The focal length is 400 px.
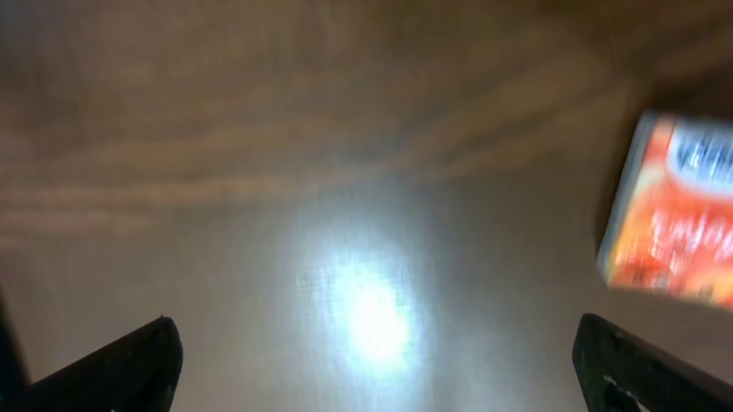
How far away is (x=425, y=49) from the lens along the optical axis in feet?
0.60

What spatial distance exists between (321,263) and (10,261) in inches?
8.54

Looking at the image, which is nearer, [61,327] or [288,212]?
[288,212]

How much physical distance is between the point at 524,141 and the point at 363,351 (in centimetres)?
15.0

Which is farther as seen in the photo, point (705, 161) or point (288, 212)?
point (288, 212)

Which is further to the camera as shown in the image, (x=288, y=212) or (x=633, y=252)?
(x=288, y=212)

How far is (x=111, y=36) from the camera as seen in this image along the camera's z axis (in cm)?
20.7

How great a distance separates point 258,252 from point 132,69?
0.12m

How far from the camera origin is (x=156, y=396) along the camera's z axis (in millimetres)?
86

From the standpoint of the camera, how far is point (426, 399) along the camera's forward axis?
0.789ft

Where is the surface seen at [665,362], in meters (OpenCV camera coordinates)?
(0.052, 0.027, 0.068)

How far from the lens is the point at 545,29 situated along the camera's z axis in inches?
6.76

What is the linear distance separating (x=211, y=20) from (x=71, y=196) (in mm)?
142

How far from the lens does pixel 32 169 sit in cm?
24.0

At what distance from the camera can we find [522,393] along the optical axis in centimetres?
22.8

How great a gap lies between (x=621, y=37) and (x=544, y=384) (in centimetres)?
18.3

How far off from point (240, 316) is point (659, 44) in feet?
0.84

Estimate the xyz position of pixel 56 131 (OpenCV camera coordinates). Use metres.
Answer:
(-0.180, -0.043, 0.230)

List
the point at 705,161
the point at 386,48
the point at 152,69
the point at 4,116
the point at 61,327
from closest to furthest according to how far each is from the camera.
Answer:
the point at 705,161, the point at 386,48, the point at 152,69, the point at 4,116, the point at 61,327

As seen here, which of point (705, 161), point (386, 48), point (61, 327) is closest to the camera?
point (705, 161)

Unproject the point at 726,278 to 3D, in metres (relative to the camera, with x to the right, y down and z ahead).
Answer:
(0.142, 0.028, 0.153)

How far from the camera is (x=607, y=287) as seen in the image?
201 mm

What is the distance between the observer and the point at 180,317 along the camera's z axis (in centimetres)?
25.4
